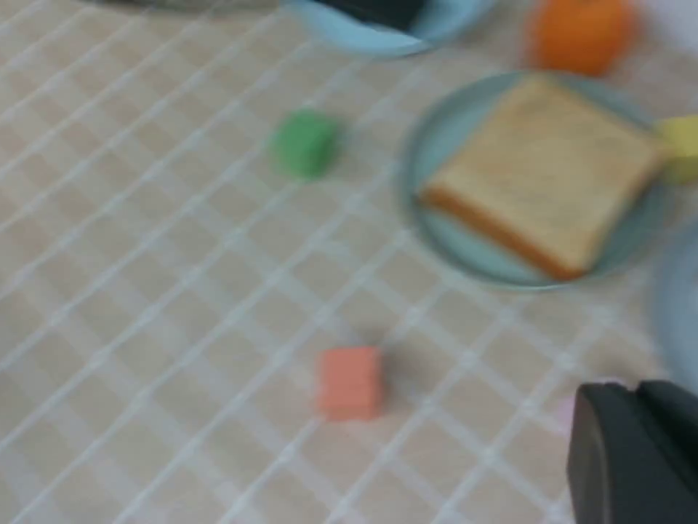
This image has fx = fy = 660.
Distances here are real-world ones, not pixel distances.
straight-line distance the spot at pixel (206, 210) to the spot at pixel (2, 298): 15.8cm
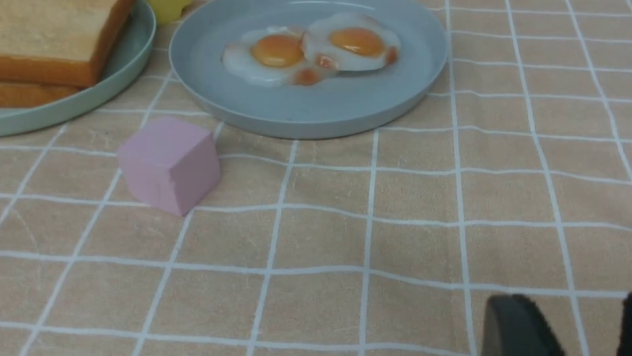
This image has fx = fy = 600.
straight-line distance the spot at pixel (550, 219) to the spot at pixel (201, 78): 23.8cm
